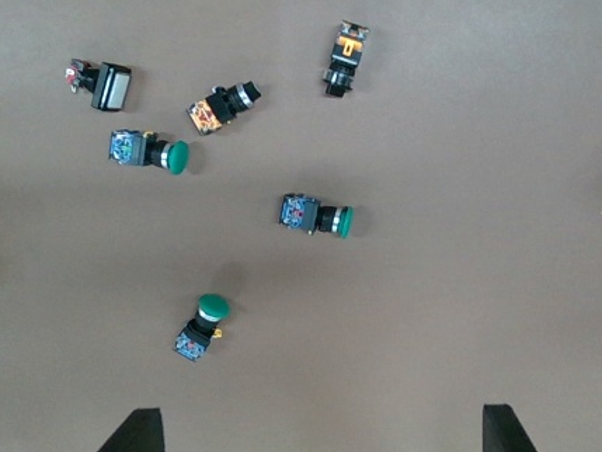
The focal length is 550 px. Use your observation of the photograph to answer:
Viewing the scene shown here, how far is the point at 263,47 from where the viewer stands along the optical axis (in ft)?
1.954

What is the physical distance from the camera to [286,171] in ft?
2.055

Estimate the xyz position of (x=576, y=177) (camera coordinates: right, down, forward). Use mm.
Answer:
(312, -55, 586)

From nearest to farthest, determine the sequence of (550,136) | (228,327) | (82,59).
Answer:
(550,136), (82,59), (228,327)

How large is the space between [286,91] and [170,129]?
140 mm

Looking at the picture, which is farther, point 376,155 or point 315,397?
point 315,397

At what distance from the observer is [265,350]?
2.245ft

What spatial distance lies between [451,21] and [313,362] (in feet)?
1.415

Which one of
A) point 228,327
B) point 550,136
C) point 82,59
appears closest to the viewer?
point 550,136

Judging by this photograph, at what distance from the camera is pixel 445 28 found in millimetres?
567

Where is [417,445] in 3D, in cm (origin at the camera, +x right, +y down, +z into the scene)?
(15.1, 28.4, 69.2)

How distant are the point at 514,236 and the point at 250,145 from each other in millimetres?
322

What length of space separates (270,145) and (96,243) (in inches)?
9.57

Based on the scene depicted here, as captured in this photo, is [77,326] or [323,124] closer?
[323,124]

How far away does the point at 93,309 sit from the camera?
2.291 ft

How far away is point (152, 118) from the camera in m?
0.630

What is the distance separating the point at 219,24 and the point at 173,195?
200mm

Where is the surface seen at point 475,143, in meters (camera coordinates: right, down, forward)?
(0.195, -0.092, 0.592)

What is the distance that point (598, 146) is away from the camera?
57.5cm

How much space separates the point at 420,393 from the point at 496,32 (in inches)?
17.26

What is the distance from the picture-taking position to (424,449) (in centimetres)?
69.3

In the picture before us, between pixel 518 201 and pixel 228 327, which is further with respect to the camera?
pixel 228 327

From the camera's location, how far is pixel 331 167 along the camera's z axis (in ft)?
2.029
